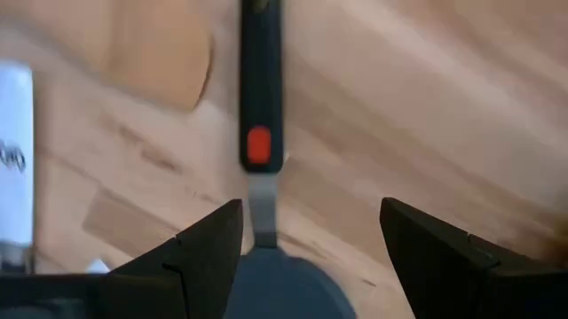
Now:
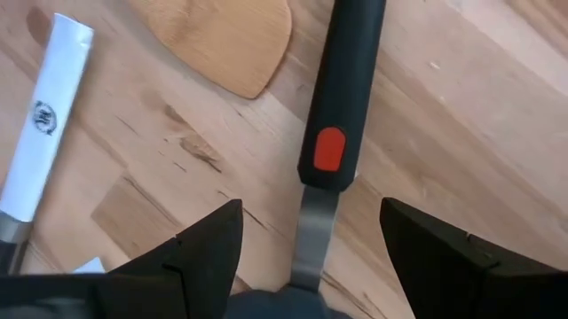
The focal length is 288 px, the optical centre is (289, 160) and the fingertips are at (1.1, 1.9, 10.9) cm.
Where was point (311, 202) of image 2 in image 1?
[256, 184]
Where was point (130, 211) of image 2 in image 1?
[114, 217]
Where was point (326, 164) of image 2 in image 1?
[258, 156]
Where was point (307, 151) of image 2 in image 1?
[243, 147]
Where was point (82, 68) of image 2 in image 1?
[32, 107]
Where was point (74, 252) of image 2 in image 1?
[76, 259]
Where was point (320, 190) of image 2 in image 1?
[262, 174]
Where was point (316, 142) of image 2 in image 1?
[247, 140]
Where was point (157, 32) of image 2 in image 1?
[95, 61]
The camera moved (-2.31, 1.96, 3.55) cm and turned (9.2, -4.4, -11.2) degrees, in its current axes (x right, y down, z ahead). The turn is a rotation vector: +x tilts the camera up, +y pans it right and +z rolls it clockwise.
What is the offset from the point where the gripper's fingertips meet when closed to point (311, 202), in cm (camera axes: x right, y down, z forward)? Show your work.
In image 1: (256, 184)
Lens distortion: small
Corrected for the turn = (256, 184) rotated by (-9.2, 4.4, 11.2) degrees = (269, 226)
Shift in x = 269 - 311 = -42 px
Pixels from centre = 269 - 289 = -20 px
Depth = (focal length * move right - pixels from centre * move ahead) / shift = (288 * (-2.31) - (-20) * 3.55) / (-42) = (-665.28 - (-71)) / (-42) = -594.28 / (-42) = 14.1 cm
Right of the camera = (x - centre x) * depth / focal length = (311 - 289) * 14.1 / 288 = 1.1 cm
Down from the camera = (y - centre y) * depth / focal length = (202 - 160) * 14.1 / 288 = 2.1 cm
From the fingertips = (right, down, depth) - fingertips = (1.1, 2.1, 14.1) - (1.1, 1.9, 10.9) = (0.0, 0.2, 3.2) cm
Between the fingers? no
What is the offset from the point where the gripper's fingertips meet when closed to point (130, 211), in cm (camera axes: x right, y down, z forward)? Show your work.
In image 1: (114, 217)
Lens distortion: small
Corrected for the turn = (114, 217) rotated by (-9.2, 4.4, 11.2) degrees = (125, 230)
Shift in y = 230 - 211 = 19 px
Pixels from centre = 230 - 160 = 70 px
Depth = (focal length * move down - pixels from centre * move ahead) / shift = (288 * 1.96 - 70 * 3.55) / 19 = (564.48 - 248.5) / 19 = 315.98 / 19 = 16.6 cm
Right of the camera = (x - centre x) * depth / focal length = (130 - 289) * 16.6 / 288 = -9.2 cm
Down from the camera = (y - centre y) * depth / focal length = (211 - 160) * 16.6 / 288 = 2.9 cm
From the fingertips = (right, down, depth) - fingertips = (-9.2, 2.9, 16.6) - (1.1, 1.9, 10.9) = (-10.3, 1.0, 5.7) cm
Between the fingers? no
